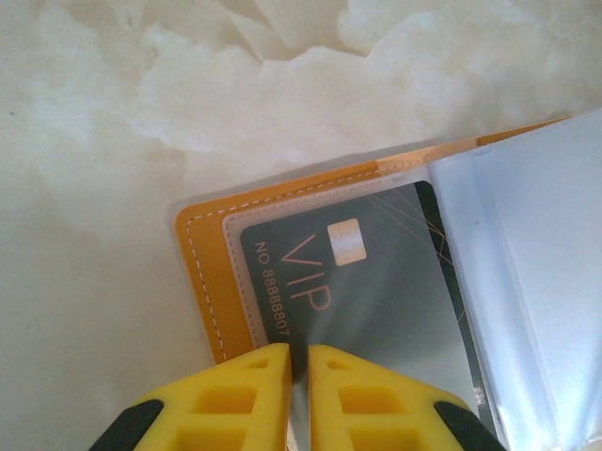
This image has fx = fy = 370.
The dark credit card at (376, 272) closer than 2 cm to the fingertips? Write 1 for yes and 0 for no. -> 0
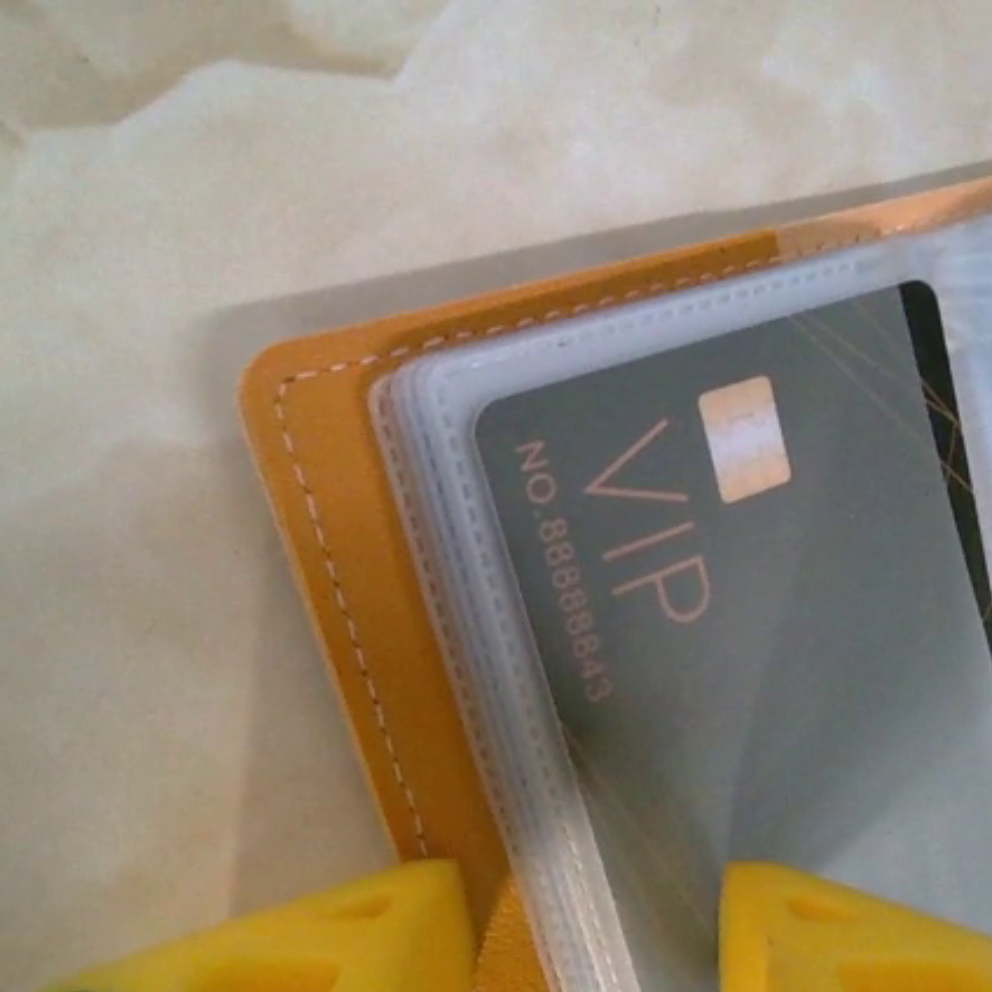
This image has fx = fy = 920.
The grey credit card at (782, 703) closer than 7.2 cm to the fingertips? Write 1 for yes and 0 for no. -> 1
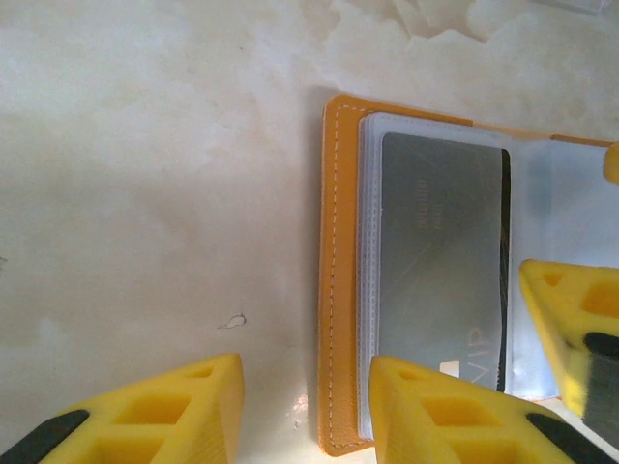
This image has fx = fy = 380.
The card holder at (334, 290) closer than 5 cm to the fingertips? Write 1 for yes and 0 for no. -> 1
